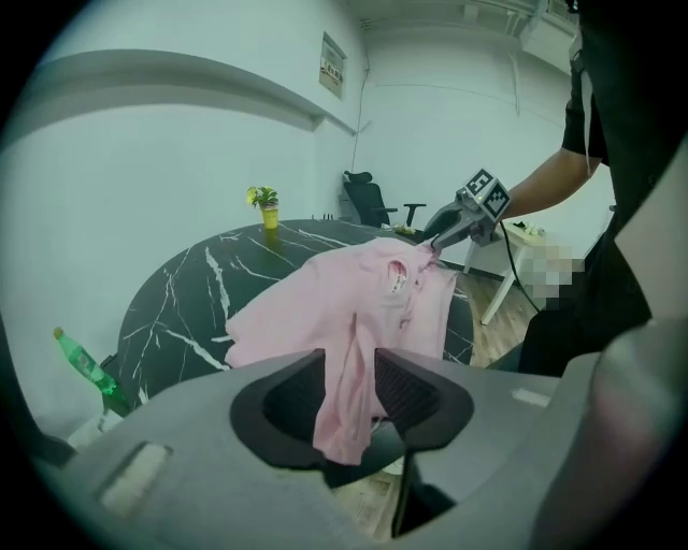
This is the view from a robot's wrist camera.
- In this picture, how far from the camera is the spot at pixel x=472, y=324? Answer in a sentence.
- In camera coordinates, the spot at pixel x=472, y=324 has a depth of 220 mm.
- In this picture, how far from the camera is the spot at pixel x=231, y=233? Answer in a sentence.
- In camera coordinates, the spot at pixel x=231, y=233 has a depth of 536 mm.
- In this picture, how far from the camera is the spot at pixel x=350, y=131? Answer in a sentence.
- In camera coordinates, the spot at pixel x=350, y=131 has a depth of 1444 mm.
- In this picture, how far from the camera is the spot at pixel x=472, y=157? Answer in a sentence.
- In camera coordinates, the spot at pixel x=472, y=157 has a depth of 1264 mm.
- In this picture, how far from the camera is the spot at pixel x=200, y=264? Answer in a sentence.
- In camera coordinates, the spot at pixel x=200, y=264 has a depth of 329 mm.
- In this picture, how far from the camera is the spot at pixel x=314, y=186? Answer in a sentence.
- In camera coordinates, the spot at pixel x=314, y=186 has a depth of 1379 mm.
